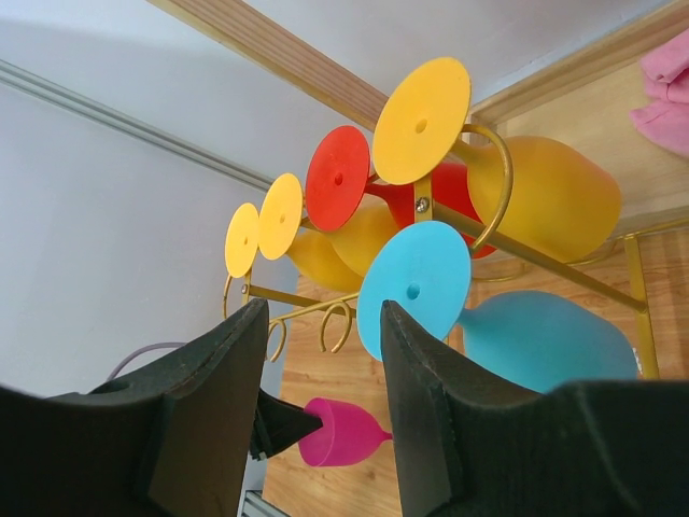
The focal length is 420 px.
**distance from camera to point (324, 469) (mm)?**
746 mm.

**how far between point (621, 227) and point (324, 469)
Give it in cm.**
61.1 cm.

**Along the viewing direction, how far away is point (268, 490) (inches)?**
34.3 in.

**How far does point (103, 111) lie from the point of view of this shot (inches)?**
34.8 in.

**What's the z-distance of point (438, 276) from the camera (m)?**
0.196 m.

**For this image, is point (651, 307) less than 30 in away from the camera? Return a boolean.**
True

